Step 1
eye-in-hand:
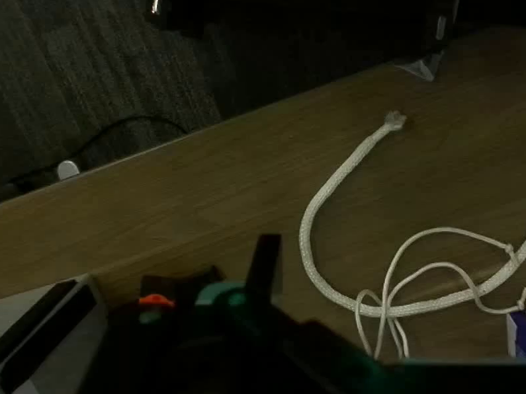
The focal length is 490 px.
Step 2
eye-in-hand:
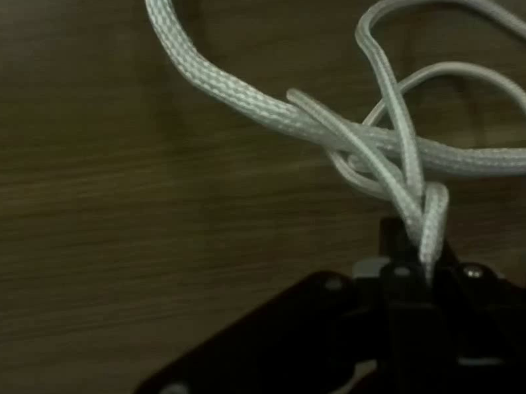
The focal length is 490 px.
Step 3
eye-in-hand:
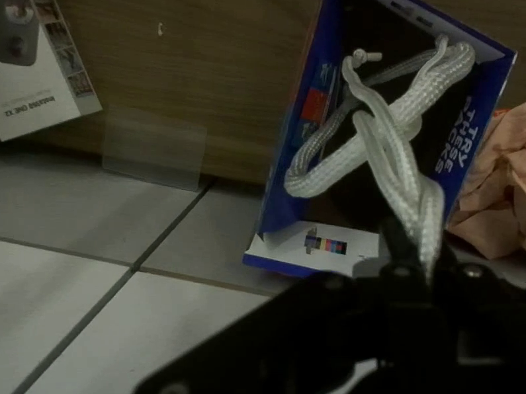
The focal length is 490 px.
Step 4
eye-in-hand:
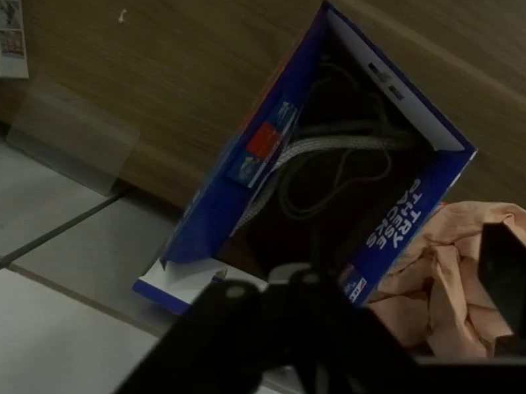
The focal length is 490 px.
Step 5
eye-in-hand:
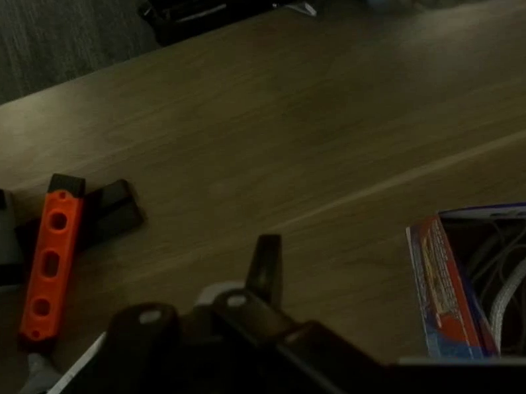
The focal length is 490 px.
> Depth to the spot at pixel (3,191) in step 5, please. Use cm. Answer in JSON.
{"value_cm": 67.3}
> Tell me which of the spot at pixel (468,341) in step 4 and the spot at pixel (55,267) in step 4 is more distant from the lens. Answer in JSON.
{"value": "spot at pixel (468,341) in step 4"}
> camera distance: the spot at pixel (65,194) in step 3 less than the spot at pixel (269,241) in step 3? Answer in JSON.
{"value": false}
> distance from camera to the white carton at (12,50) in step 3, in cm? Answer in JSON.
{"value_cm": 60.7}
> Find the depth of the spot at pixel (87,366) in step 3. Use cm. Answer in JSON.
{"value_cm": 33.7}
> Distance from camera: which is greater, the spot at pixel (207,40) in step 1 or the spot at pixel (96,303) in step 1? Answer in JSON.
{"value": "spot at pixel (207,40) in step 1"}
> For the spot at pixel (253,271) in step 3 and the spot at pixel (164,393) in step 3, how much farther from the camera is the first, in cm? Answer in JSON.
{"value_cm": 40.3}
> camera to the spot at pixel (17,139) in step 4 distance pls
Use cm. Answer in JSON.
{"value_cm": 62.3}
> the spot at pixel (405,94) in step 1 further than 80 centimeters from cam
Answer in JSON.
{"value": false}
